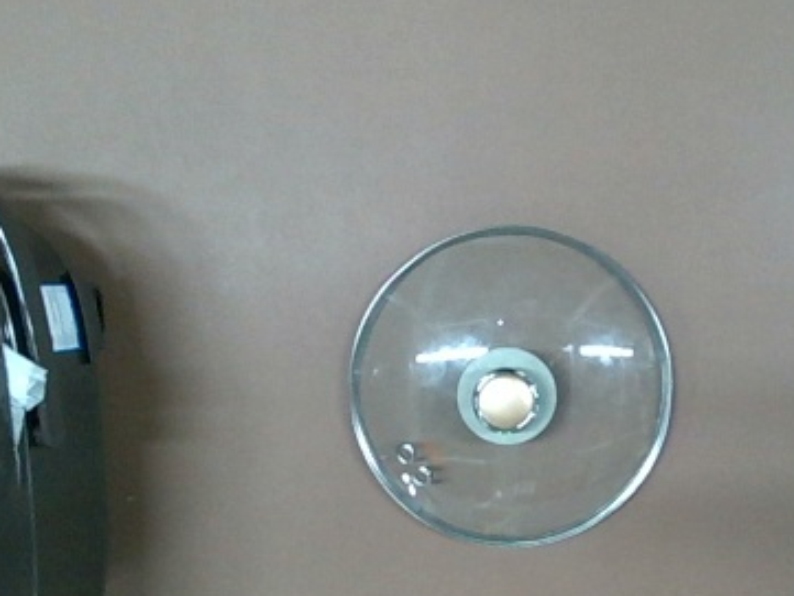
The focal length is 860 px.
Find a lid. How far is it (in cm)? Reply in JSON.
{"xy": [513, 357], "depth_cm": 59.4}
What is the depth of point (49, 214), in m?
0.647
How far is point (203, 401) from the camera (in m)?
0.657
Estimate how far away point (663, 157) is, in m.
0.618
